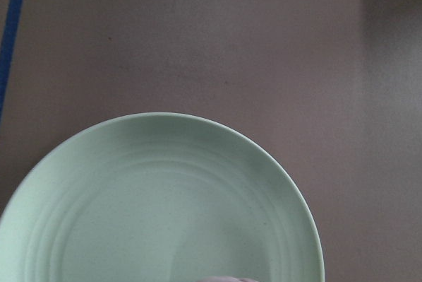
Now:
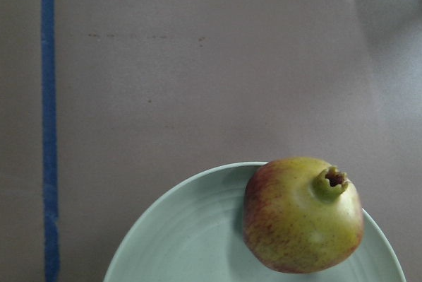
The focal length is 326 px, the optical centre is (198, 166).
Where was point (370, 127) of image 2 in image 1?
[342, 107]
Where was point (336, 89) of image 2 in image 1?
[314, 60]
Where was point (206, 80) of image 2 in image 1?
[173, 26]
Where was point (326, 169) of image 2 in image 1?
moved
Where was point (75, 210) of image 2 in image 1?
[15, 129]
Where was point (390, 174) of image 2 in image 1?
[351, 161]
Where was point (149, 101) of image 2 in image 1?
[110, 38]
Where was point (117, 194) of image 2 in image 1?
[58, 122]
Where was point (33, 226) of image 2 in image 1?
out of view
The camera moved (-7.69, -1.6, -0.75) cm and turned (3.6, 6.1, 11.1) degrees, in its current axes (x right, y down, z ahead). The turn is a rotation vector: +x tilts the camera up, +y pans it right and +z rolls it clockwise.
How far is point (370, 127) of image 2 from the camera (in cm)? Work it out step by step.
In image 1: (342, 107)
Lens distortion: small
Corrected for the turn = (342, 107) rotated by (-3.6, -6.1, -11.1) degrees = (290, 108)
Disparity in x = 290 - 370 = -80 px
Pixels from centre = 290 - 198 = 92 px
Depth = (focal length · move right - pixels from centre · move ahead) / disparity = (326 · (-7.69) - 92 · (-0.75)) / (-80) = (-2506.94 - (-69)) / (-80) = -2437.94 / (-80) = 30.5 cm
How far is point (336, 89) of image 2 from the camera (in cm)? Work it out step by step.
In image 1: (314, 60)
Lens distortion: small
Corrected for the turn = (314, 60) rotated by (-3.6, -6.1, -11.1) degrees = (255, 69)
Disparity in x = 255 - 336 = -81 px
Pixels from centre = 255 - 198 = 57 px
Depth = (focal length · move right - pixels from centre · move ahead) / disparity = (326 · (-7.69) - 57 · (-0.75)) / (-81) = (-2506.94 - (-42.75)) / (-81) = -2464.19 / (-81) = 30.4 cm
